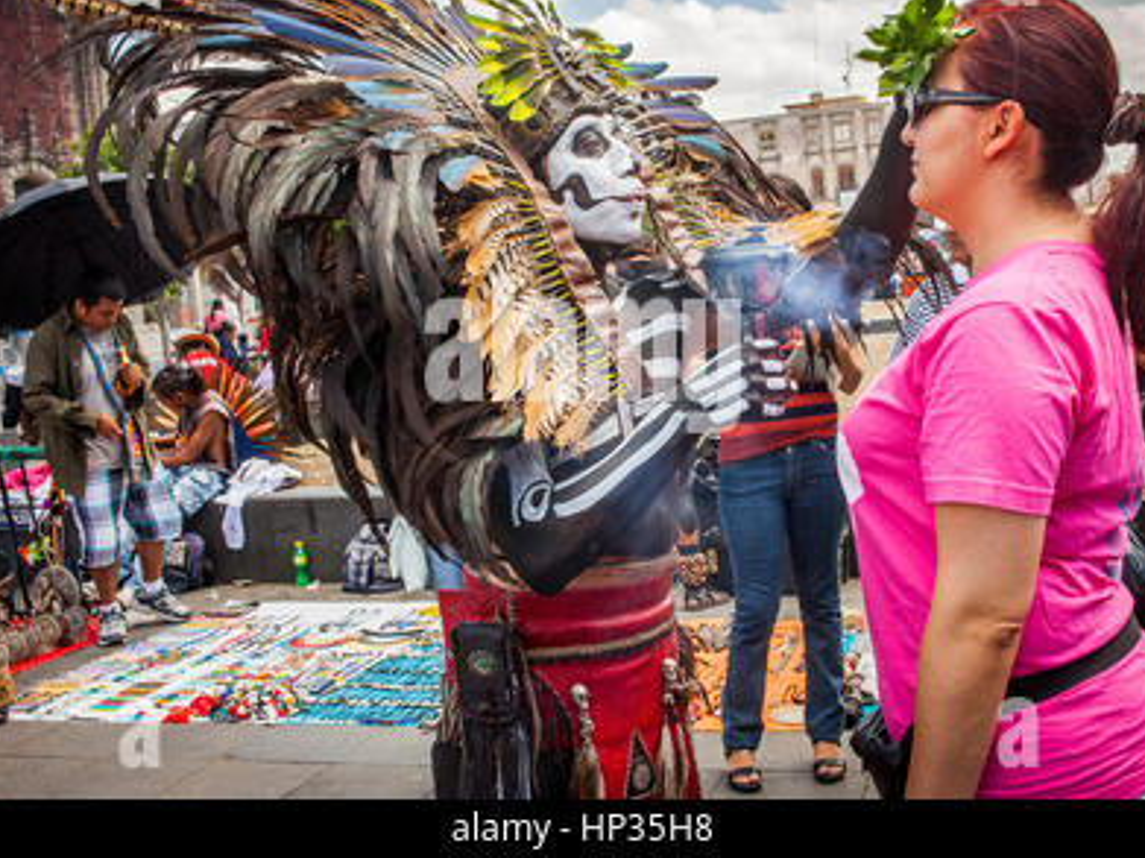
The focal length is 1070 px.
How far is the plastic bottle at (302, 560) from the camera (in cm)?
649.2
